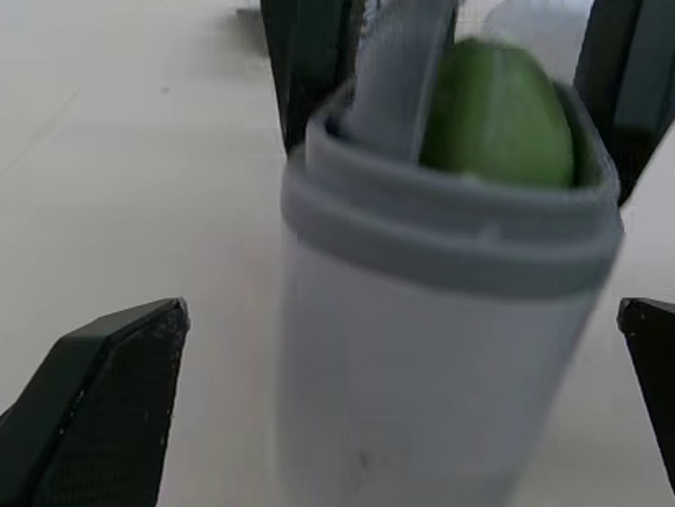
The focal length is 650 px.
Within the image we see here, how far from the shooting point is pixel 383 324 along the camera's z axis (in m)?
0.086

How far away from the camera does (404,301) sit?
0.272 feet

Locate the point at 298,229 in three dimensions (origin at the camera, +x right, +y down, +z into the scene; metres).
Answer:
(-0.005, -0.003, 0.090)

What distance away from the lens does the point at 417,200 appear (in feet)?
0.262

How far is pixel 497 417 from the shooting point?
0.093m

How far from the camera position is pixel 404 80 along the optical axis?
0.082 meters

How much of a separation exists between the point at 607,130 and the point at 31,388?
86 mm

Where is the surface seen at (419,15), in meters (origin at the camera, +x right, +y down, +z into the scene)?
(0.010, -0.030, 0.083)

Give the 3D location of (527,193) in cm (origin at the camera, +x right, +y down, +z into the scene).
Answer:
(2.4, -0.7, 7.9)

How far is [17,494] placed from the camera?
56 millimetres

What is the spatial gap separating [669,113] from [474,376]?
49mm

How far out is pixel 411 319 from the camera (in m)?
0.084

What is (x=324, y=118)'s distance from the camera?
94mm

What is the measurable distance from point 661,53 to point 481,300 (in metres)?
0.047

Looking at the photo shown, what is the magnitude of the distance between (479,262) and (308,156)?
0.029m

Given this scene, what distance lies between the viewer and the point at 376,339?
0.286 ft
